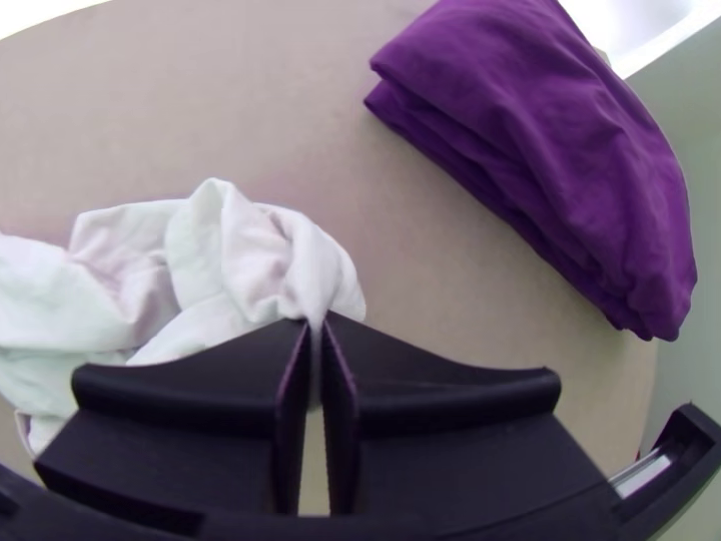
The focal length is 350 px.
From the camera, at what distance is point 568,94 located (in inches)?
6.66

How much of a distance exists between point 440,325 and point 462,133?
0.414 ft

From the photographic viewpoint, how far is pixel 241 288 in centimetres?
10.9

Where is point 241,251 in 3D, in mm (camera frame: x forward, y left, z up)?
(114, 41, 6)

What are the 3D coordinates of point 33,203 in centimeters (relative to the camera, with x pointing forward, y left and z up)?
(16.4, 24.0, 4.1)

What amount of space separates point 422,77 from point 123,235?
0.632 ft

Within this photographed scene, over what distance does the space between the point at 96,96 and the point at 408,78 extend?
0.744ft

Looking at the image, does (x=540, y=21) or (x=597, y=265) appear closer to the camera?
(x=540, y=21)

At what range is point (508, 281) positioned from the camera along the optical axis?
0.806 feet

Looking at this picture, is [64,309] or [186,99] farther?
[186,99]

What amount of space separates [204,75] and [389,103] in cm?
13.3

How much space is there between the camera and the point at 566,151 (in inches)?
7.04

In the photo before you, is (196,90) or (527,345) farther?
(527,345)

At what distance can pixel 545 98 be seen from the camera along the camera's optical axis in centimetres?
17.2

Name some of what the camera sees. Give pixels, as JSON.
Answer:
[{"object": "t-shirt", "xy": [206, 260]}]

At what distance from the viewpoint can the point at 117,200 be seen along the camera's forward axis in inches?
7.20

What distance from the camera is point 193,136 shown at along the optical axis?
0.20 metres

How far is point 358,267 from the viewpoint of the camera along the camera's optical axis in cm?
21.9
